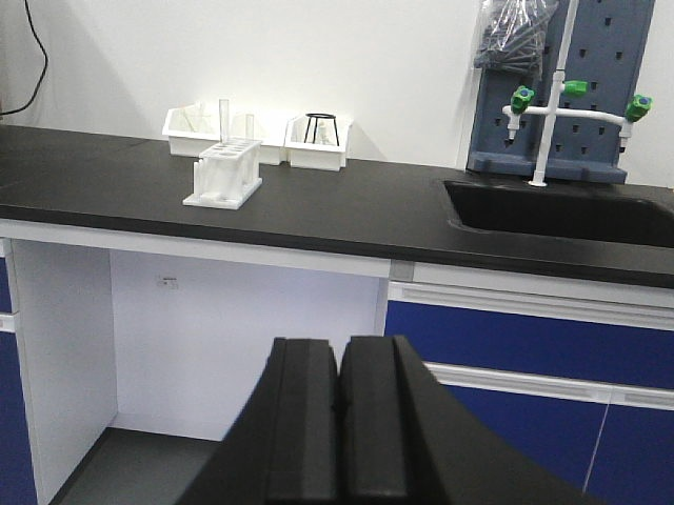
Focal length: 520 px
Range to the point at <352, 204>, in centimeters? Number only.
103.2
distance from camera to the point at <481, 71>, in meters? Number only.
1.417
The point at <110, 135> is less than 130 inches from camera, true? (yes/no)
yes
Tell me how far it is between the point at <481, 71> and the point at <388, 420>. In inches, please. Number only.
57.6
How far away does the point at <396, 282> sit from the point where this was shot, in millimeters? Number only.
864
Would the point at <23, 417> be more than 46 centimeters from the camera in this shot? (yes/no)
yes
